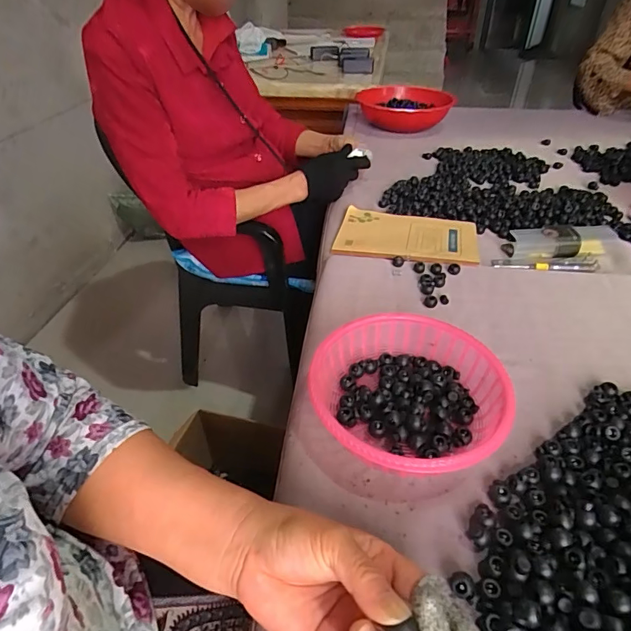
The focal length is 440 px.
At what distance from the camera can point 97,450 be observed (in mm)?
319

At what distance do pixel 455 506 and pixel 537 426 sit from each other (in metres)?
0.121

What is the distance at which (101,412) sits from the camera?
343mm

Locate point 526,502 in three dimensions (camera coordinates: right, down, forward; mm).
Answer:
(164, 146, 345)

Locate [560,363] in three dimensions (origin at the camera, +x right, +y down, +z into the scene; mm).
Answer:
(262, 51, 474)

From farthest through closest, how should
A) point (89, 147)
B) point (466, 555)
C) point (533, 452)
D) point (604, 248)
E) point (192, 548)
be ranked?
point (89, 147)
point (604, 248)
point (533, 452)
point (466, 555)
point (192, 548)

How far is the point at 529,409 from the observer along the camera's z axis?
42.3cm

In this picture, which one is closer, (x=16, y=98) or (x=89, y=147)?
(x=16, y=98)

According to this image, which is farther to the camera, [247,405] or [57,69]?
[57,69]

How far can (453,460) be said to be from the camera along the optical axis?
0.323 meters

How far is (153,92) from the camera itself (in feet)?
2.340

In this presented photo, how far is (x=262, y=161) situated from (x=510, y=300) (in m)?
0.552

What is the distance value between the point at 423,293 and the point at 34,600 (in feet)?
1.556

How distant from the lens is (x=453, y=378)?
17.17 inches

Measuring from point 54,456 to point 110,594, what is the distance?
112 mm

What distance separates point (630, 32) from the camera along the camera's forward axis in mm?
1244

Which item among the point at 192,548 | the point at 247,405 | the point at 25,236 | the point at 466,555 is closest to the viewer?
the point at 192,548

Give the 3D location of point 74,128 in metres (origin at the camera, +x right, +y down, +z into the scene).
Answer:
(-0.763, -0.593, 1.402)

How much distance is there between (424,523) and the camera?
13.28 inches

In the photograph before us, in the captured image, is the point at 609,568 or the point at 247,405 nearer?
the point at 609,568

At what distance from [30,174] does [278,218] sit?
0.883m

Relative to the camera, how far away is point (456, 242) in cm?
67.5

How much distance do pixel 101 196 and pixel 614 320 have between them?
64.57 inches
